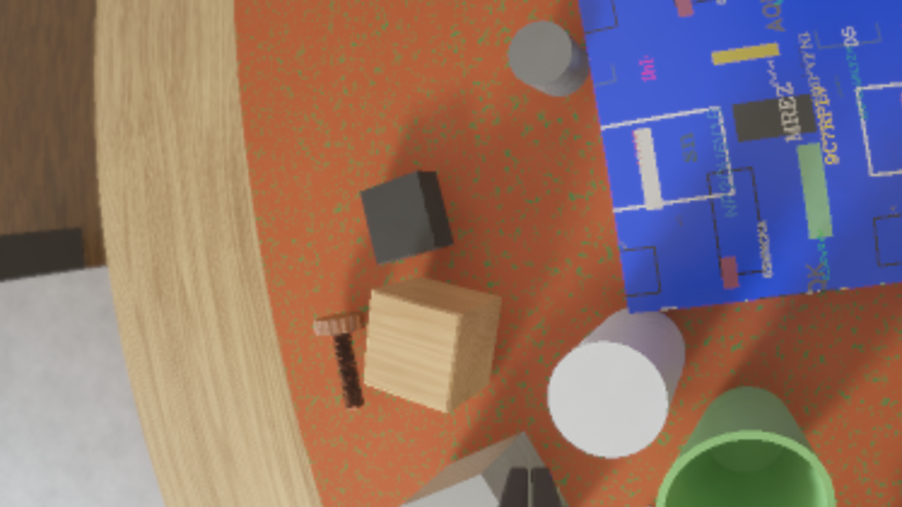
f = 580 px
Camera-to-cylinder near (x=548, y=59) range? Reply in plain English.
The depth is 23.8cm.
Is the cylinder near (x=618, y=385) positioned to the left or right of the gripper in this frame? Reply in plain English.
Right, judging by the image.
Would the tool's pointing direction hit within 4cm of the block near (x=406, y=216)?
No
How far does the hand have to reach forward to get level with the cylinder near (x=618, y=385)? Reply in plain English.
Close to 7.1cm.
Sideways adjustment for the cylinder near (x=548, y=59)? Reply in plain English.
Best guess: 0.9cm to the right.
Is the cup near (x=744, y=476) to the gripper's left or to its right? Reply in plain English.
Hmm, right.
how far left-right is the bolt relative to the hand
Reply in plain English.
Roughly 10.1cm to the left.
